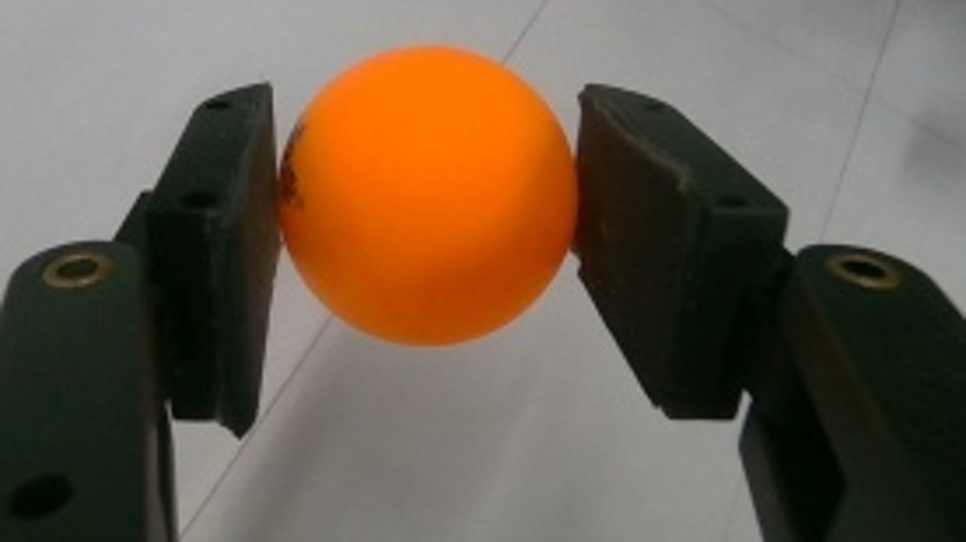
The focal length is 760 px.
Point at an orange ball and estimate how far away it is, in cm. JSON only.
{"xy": [428, 197], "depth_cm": 10.2}
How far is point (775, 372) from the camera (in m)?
0.080
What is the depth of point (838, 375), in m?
0.065
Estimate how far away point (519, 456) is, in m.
0.153
